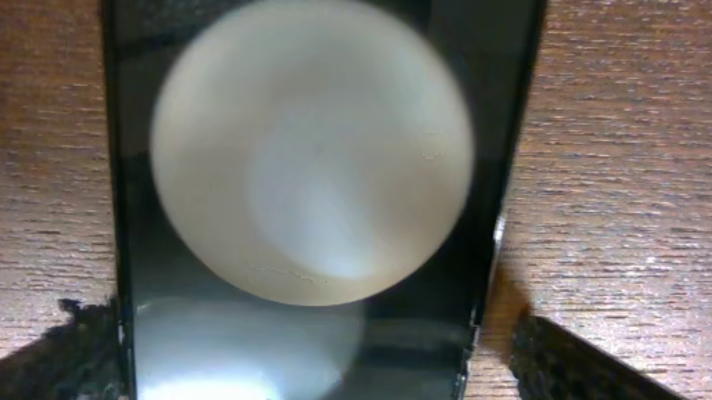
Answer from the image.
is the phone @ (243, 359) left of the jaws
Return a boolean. true
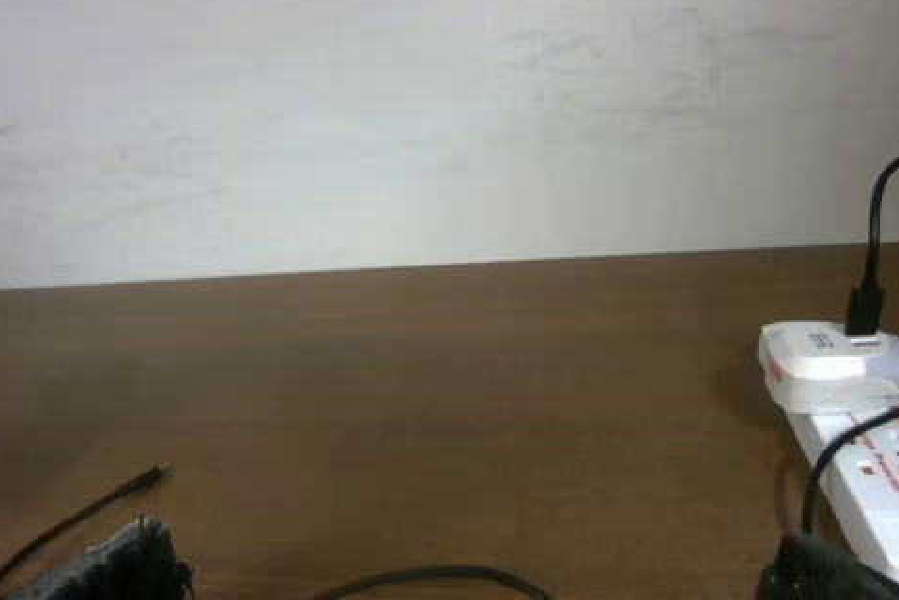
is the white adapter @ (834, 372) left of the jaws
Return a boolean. false
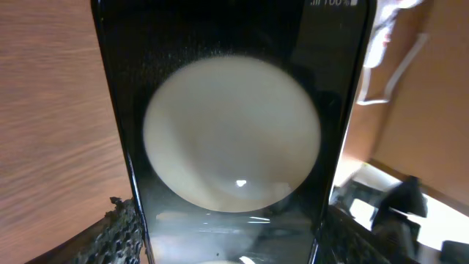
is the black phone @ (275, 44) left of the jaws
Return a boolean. false
